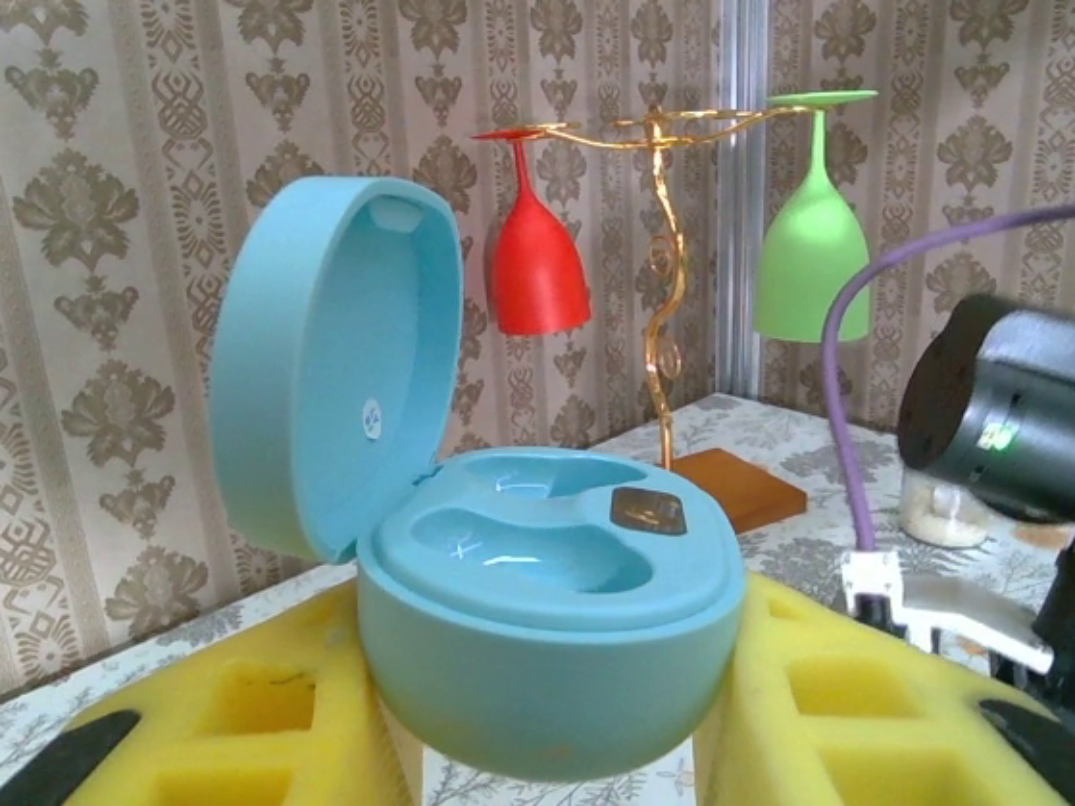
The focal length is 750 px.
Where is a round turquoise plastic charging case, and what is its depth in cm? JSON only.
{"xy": [479, 610], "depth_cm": 6.8}
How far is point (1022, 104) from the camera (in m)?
0.70
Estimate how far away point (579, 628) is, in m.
0.07
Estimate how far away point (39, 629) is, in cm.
48.5
